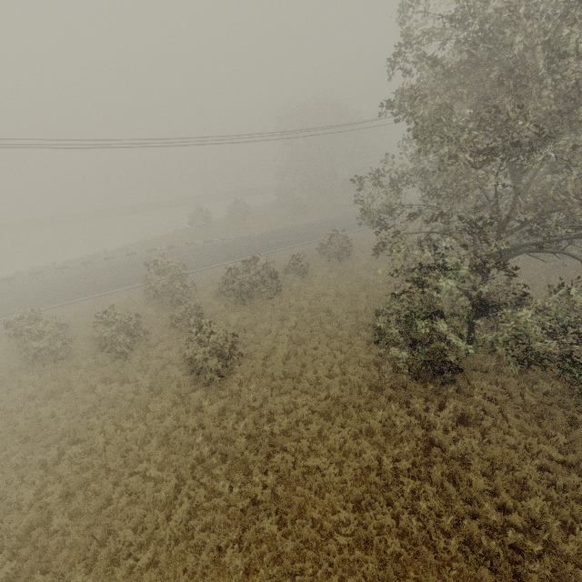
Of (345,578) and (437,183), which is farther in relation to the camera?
(437,183)

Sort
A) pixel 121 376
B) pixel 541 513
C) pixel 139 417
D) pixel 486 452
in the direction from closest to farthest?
pixel 541 513, pixel 486 452, pixel 139 417, pixel 121 376

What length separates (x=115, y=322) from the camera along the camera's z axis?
53.0ft

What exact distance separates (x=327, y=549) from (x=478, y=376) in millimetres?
9927

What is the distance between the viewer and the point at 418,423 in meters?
11.4

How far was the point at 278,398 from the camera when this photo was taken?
42.8 feet

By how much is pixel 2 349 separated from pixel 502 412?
27228 millimetres

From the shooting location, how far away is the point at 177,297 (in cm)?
2016

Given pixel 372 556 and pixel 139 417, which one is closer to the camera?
pixel 372 556

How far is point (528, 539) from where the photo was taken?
7.95 meters

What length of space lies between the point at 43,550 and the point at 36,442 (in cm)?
488

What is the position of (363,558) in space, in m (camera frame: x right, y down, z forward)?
(2.03, 7.52, 8.17)

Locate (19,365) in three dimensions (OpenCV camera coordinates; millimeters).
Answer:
(-15362, 4194, 16469)

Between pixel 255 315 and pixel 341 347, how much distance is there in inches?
257

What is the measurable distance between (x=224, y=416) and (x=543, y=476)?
456 inches

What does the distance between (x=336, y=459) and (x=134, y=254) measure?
93.9 feet

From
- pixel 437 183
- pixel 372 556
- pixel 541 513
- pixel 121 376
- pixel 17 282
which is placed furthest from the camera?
pixel 17 282

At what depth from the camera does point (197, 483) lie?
10.1 metres

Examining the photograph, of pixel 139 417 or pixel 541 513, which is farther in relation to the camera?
pixel 139 417

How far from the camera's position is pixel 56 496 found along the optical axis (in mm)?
9930

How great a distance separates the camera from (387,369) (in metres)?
14.1
